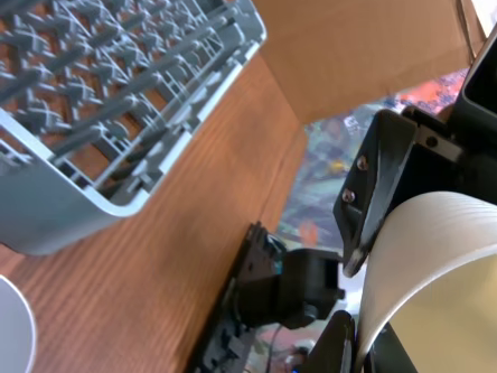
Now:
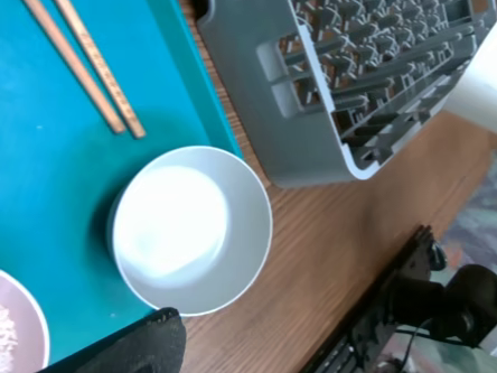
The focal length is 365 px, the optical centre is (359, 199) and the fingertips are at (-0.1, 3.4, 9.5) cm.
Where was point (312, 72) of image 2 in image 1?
[1, 126]
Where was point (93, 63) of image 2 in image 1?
out of view
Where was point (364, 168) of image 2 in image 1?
[127, 203]
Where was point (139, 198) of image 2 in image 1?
out of view
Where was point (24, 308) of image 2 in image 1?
out of view
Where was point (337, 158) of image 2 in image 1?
[86, 204]
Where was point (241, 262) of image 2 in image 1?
out of view
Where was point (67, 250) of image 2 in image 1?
out of view
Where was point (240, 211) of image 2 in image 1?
out of view
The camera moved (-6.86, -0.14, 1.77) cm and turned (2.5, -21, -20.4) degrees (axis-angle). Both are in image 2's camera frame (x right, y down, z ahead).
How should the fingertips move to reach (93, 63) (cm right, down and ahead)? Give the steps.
Same point in image 1: out of view, so can't triangulate
Depth ≈ 24.0 cm
Right of the camera ≈ -17.7 cm
Down from the camera ≈ -9.1 cm
From the fingertips = (right, down, depth) − fingertips = (-17.7, -9.1, 24.0) − (-0.1, 3.4, 9.5) = (-17.6, -12.5, 14.5) cm
Between the fingers? no
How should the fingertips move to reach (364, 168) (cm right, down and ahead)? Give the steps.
Same point in image 1: (127, 203)
Lens distortion: small
Corrected for the turn = (127, 203) rotated by (-2.5, 21, 20.4) degrees = (291, 169)
Parallax in x = 291 − 364 = -73 px
Pixels from centre = 291 − 359 = -68 px
Depth = (focal length × move right − pixels from centre × move ahead) ÷ parallax = (365 × (-6.86) − (-68) × 1.77) ÷ (-73) = (-2503.9 − (-120.36)) ÷ (-73) = -2383.54 ÷ (-73) = 32.7 cm
Right of the camera = (x − centre x) × depth ÷ focal length = (364 − 359) × 32.7 ÷ 365 = 0.4 cm
Down from the camera = (y − centre y) × depth ÷ focal length = (168 − 199) × 32.7 ÷ 365 = -2.8 cm
From the fingertips = (right, down, depth) − fingertips = (0.4, -2.8, 32.7) − (-0.1, 3.4, 9.5) = (0.5, -6.2, 23.2) cm
Between the fingers? no
